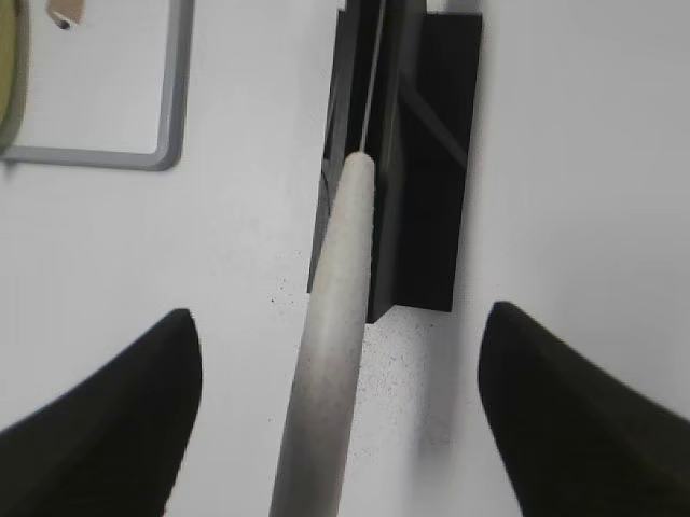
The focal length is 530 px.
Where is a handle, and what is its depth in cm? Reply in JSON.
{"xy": [329, 357], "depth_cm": 14.6}
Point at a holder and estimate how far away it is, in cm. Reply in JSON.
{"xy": [421, 162], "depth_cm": 27.1}
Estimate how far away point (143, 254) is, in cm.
31.2
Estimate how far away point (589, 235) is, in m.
0.272
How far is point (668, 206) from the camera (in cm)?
26.6
